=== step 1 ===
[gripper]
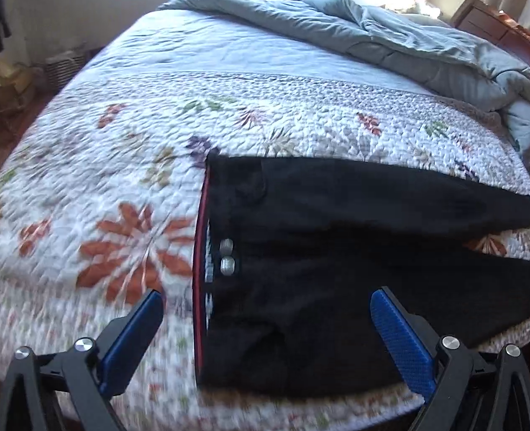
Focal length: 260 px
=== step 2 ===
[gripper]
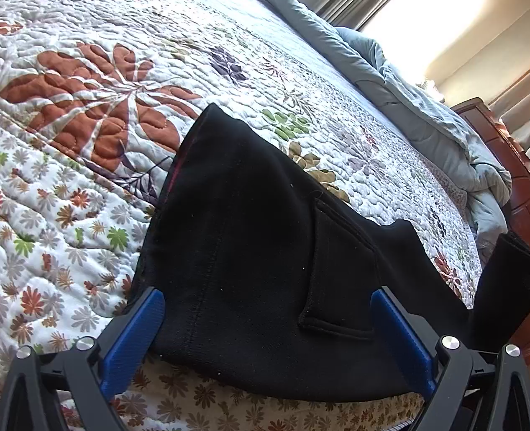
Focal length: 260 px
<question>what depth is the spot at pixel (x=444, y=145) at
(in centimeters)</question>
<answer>83.2</answer>
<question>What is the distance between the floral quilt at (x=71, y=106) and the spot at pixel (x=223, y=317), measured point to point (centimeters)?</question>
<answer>18.3</answer>
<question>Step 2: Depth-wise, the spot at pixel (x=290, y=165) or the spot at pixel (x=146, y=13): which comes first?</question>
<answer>spot at pixel (x=290, y=165)</answer>
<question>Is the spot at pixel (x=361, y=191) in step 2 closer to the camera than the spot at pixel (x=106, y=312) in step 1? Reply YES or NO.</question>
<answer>NO</answer>
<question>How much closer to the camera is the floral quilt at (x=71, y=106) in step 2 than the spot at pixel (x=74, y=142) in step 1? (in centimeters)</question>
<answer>28.4</answer>
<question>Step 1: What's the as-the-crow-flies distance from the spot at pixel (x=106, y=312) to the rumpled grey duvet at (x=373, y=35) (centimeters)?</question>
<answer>113.8</answer>
